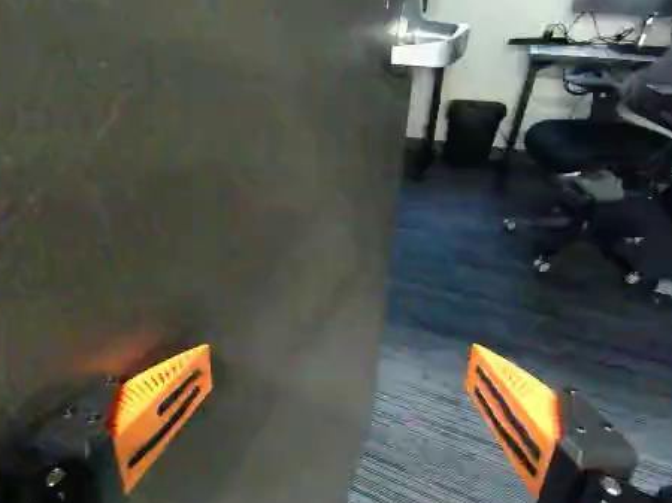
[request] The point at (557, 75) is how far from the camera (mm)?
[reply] 2392 mm
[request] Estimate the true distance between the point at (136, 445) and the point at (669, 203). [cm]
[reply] 291.3 cm
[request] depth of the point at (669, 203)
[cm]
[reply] 216.5 cm
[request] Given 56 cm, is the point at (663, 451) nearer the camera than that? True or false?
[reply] false
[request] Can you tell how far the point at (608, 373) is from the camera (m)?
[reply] 1.211 m
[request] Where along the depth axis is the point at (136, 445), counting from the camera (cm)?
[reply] 12.6 cm
